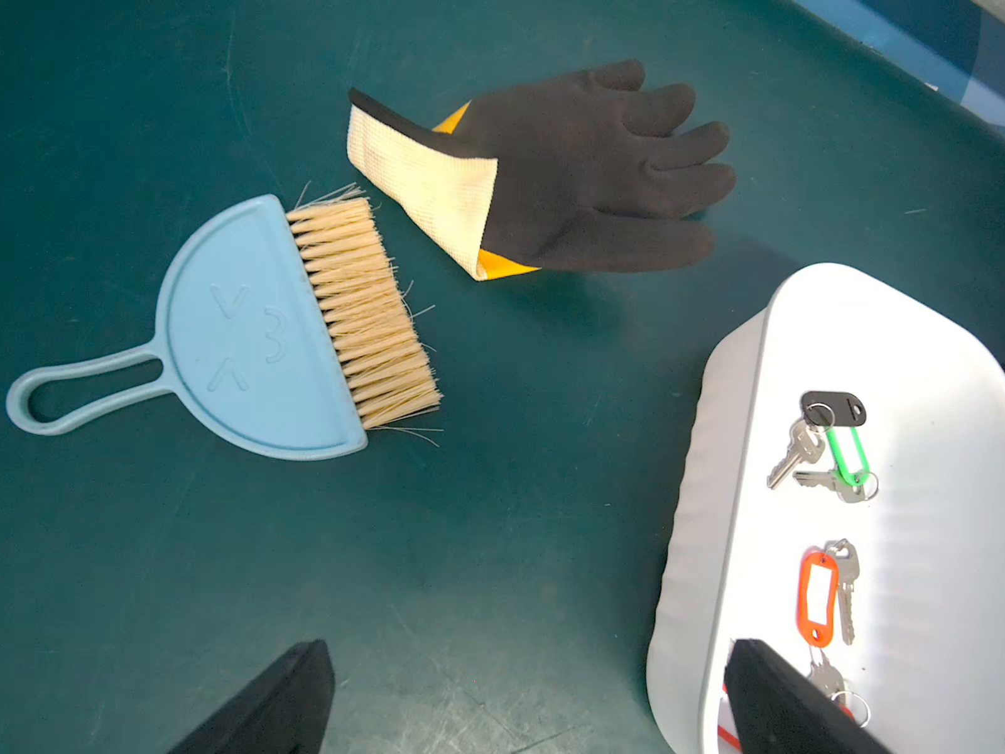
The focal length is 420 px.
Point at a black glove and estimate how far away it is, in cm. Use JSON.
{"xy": [559, 152], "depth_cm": 22.4}
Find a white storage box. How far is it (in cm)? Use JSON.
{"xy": [936, 661], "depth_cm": 21.0}
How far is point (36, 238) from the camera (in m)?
0.178
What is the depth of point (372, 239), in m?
0.207
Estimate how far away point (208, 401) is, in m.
0.179
